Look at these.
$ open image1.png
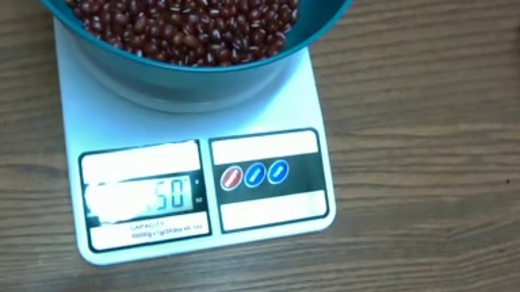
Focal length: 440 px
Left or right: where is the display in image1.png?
Left
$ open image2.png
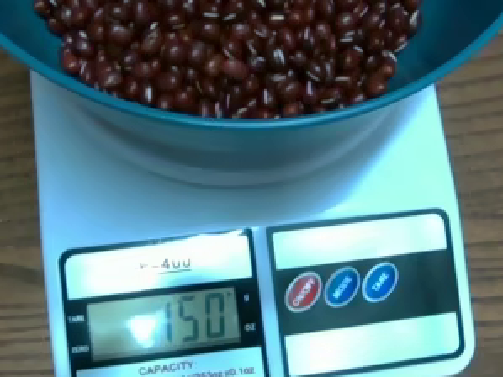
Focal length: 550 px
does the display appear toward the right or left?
Left
